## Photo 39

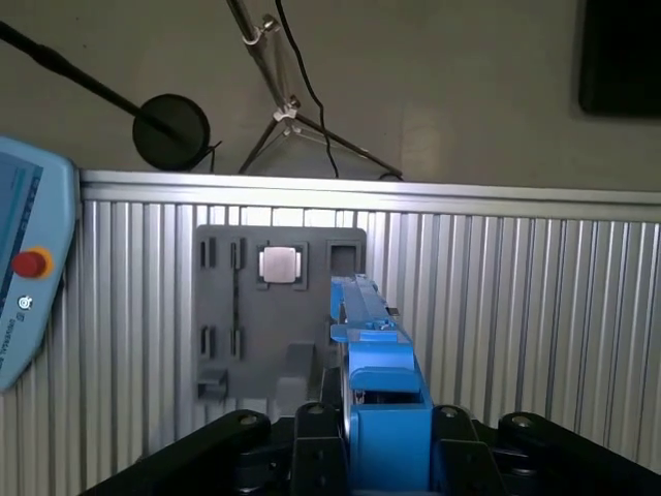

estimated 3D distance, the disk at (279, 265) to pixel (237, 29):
1.07m
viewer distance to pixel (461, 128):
1.30m
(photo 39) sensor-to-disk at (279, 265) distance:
0.49m
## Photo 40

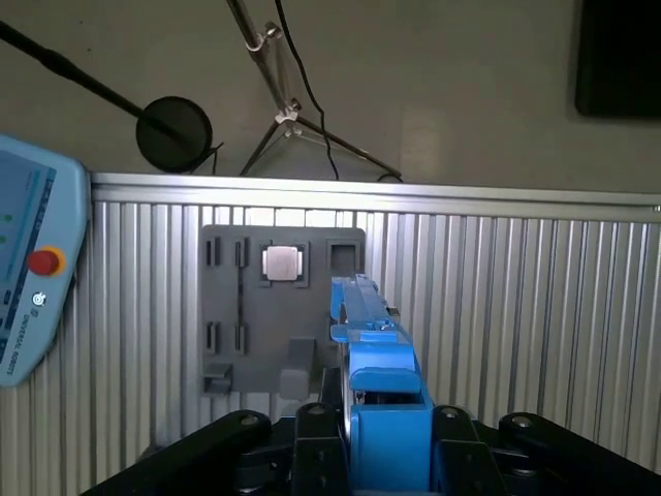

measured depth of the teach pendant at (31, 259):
0.46m
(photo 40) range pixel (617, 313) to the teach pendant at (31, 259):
0.73m
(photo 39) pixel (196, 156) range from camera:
1.19m
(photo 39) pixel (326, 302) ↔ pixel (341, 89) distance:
0.97m
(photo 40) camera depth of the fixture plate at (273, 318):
0.52m
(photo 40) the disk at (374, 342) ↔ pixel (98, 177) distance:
0.51m
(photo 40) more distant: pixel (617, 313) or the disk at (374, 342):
Pixel (617, 313)
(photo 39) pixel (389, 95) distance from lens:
1.29m
